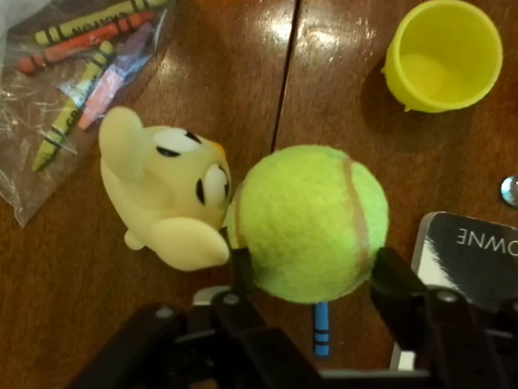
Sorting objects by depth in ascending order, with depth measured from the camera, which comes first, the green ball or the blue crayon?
the green ball
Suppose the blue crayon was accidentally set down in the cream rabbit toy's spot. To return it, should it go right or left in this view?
right
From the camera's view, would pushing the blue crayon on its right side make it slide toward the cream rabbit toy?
yes
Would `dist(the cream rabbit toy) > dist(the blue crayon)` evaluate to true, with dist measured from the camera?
no
